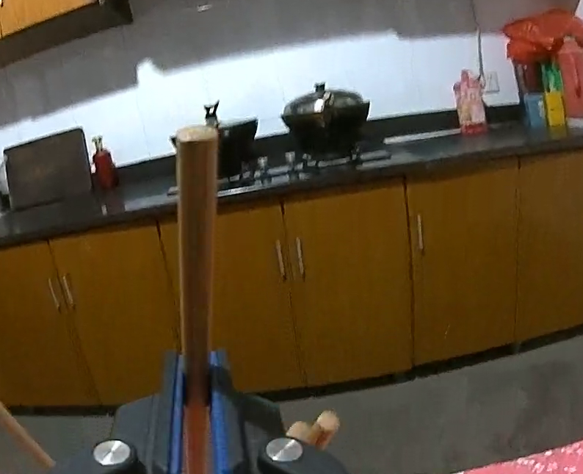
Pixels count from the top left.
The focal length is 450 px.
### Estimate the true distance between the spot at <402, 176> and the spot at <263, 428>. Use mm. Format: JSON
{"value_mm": 1282}

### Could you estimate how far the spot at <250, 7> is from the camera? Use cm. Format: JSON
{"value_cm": 166.9}

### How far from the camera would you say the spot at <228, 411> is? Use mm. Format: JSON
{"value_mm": 92}

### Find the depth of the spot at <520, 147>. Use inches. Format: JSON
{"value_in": 51.4}

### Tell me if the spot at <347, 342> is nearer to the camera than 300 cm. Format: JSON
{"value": true}

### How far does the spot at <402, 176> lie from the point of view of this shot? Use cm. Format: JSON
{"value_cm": 130.7}

